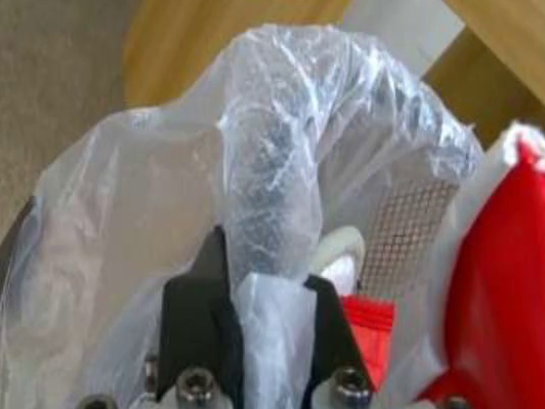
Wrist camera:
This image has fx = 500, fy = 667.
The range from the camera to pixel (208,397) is 0.09 m.
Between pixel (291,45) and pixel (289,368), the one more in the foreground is pixel (289,368).
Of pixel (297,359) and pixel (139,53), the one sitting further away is pixel (139,53).
